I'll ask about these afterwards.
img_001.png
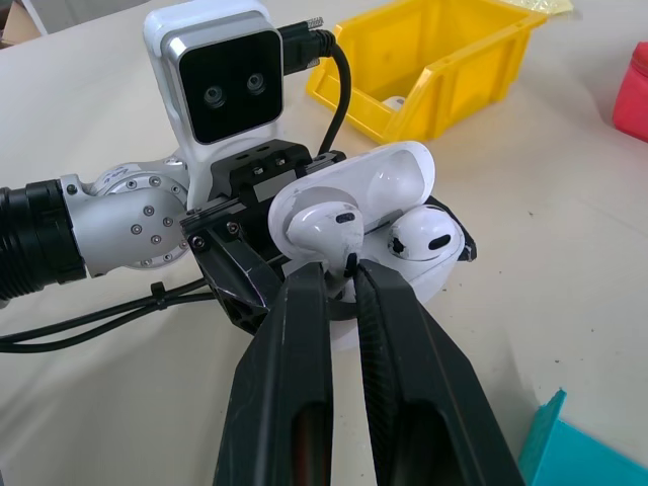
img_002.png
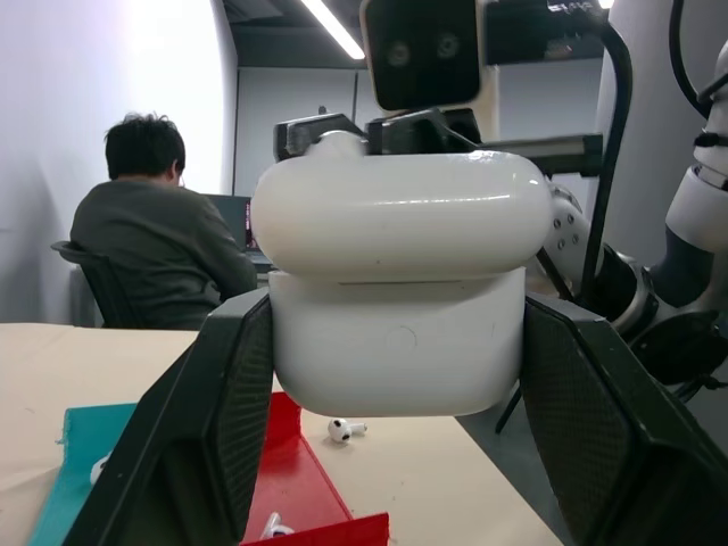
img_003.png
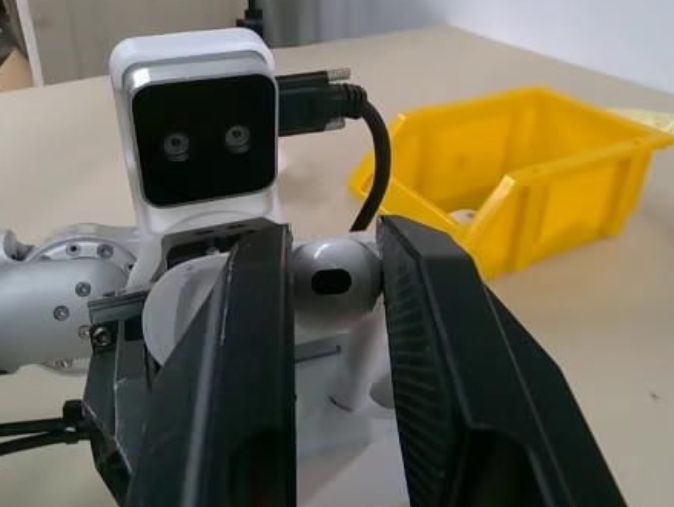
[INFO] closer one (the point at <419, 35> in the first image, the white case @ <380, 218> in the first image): white case @ <380, 218> in the first image
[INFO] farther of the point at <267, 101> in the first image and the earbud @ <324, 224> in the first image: point at <267, 101> in the first image
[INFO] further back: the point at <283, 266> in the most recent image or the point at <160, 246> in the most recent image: point at <160, 246> in the most recent image
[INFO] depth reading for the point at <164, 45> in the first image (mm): 143
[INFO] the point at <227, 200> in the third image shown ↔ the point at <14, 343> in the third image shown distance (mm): 95
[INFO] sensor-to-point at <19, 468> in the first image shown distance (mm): 208
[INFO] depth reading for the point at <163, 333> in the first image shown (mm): 247
